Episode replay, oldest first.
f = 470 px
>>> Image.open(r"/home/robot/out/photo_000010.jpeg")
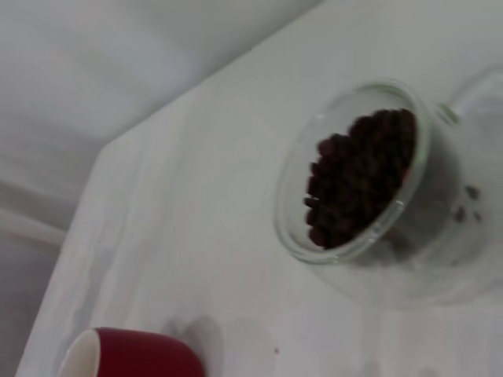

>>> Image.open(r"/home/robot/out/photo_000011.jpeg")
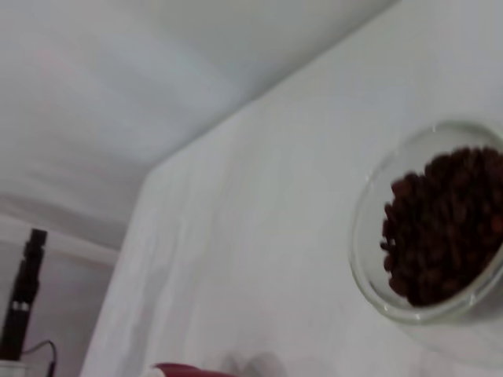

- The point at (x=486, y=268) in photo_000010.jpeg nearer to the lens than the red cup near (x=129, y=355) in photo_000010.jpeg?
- Yes.
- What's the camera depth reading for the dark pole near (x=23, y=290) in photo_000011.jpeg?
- 511 millimeters.
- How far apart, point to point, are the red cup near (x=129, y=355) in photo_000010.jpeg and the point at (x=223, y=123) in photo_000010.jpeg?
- 252 millimeters.
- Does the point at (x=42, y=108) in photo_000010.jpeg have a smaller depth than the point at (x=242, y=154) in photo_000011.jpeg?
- No.
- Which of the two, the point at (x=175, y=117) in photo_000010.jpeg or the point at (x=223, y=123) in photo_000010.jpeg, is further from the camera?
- The point at (x=175, y=117) in photo_000010.jpeg.
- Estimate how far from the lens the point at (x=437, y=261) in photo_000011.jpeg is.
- 198 millimeters.
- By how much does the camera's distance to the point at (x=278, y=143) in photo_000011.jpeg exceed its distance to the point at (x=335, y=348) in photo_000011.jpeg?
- 172 millimeters.
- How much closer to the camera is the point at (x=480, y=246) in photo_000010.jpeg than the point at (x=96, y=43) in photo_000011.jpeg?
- 367 millimeters.
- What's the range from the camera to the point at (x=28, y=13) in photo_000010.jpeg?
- 582 millimeters.
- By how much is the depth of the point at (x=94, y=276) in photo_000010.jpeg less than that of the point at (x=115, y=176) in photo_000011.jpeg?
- 315 millimeters.
